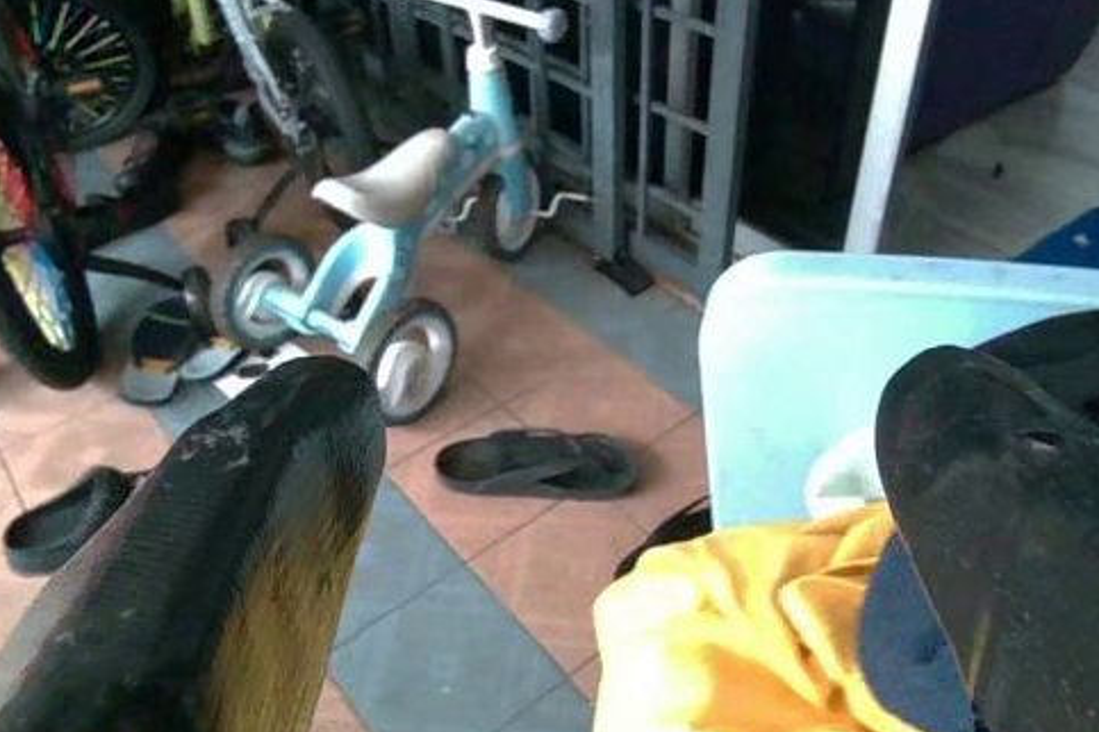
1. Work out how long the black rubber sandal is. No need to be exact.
Around 25cm.
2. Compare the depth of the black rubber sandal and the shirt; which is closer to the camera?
The shirt.
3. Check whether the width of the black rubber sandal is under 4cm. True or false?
False.
